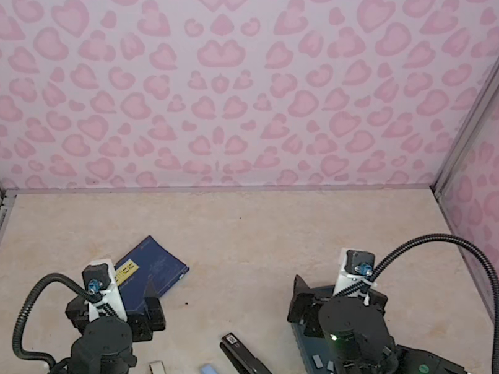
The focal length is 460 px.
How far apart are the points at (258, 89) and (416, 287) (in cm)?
57.2
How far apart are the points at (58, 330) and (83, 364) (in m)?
0.485
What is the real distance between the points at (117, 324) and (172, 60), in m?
0.649
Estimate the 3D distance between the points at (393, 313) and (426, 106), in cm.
48.6
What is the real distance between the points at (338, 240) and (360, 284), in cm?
55.1
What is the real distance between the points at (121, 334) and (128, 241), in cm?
58.5
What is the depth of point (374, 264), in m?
0.615
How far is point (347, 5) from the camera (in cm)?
90.9
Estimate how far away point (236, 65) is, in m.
0.999
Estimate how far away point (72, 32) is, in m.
0.946
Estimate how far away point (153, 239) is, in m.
1.103
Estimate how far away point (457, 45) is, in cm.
96.5
